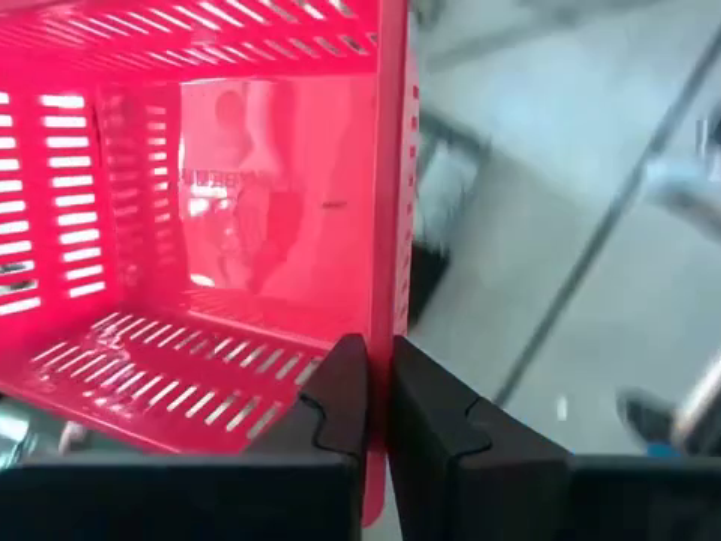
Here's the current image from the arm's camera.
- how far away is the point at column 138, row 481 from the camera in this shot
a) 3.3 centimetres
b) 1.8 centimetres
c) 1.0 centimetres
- a)
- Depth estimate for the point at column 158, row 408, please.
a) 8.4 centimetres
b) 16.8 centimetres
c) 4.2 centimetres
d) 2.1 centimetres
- b)
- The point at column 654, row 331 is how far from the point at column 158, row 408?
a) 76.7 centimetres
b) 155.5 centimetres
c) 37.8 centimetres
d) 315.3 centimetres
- b)
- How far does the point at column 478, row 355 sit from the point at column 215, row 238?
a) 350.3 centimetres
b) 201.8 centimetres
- b)
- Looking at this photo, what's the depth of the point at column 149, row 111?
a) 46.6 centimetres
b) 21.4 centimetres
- b)
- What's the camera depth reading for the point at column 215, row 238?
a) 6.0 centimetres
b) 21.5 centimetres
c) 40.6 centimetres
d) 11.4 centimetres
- b)
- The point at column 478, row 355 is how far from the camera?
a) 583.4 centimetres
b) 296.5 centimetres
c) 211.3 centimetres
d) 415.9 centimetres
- c)
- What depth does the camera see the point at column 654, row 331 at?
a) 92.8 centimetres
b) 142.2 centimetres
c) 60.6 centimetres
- b)
